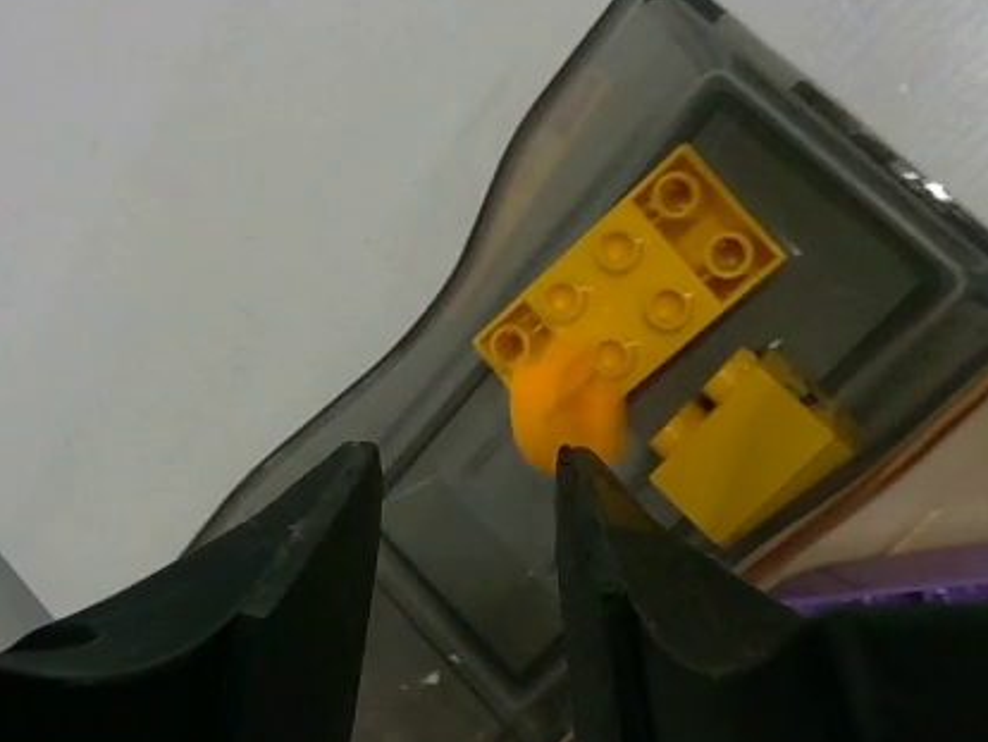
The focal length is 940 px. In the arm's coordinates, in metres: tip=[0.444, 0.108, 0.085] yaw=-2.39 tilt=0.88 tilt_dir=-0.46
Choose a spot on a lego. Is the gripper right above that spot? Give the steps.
Lego: pixel (757, 440)
Spot straight below the gripper: (576, 419)
Error right in the image ≈ 0.039 m
Error up in the image ≈ -0.001 m
Image right, in the arm's axes = (cos(yaw), sin(yaw)) = (cos(-2.39), sin(-2.39)) = (-0.731, -0.683)
Image up, in the arm's axes = (-sin(yaw), cos(yaw)) = (0.683, -0.731)
Move = error right * image right + error up * image up = 0.039 * (-0.731, -0.683) + (-0.001) * (0.683, -0.731) = (-0.029, -0.026) m
Goal = tip + move = (0.444, 0.108) + (-0.029, -0.026) = (0.415, 0.082) m
Distance to move = sqrt((-0.029)^2 + (-0.026)^2) = 0.039 m
Lined up (within 0.02 m)? 0.039 >= 0.02, so no
